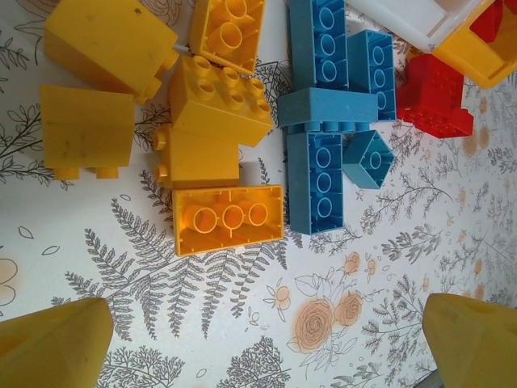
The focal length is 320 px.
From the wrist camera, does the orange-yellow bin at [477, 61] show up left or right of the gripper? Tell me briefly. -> Right!
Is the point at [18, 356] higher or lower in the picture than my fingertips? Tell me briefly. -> In the picture, the point at [18, 356] appears lower than the fingertips.
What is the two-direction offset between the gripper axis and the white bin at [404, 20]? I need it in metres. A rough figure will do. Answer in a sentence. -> Shift 0.10 meters to the right and 0.09 meters up.
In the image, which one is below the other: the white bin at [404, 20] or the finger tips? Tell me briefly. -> The finger tips appear below the white bin at [404, 20] in the image.
